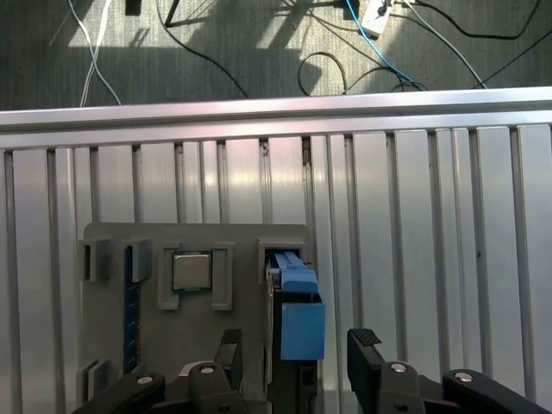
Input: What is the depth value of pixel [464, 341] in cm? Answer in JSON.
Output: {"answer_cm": 32.0}
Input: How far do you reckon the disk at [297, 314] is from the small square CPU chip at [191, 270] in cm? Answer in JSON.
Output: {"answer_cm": 16.2}
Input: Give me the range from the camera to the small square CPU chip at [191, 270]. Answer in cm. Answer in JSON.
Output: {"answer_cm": 29.8}
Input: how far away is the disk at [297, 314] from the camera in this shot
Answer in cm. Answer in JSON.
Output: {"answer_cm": 15.9}
